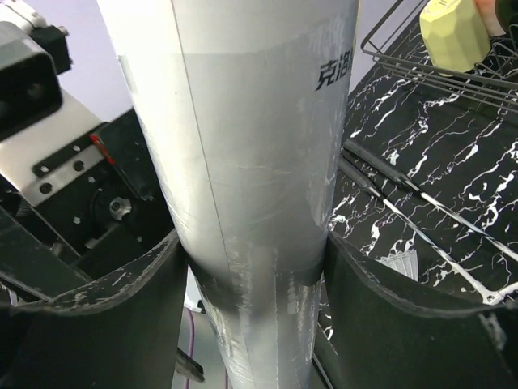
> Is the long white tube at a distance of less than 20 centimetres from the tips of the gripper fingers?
Yes
